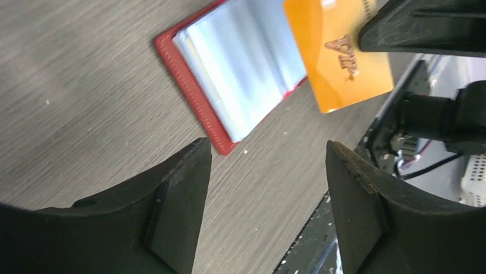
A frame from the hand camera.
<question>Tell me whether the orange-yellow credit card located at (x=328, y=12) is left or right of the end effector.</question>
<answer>right</answer>
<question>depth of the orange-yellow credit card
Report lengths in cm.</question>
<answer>18.6</answer>
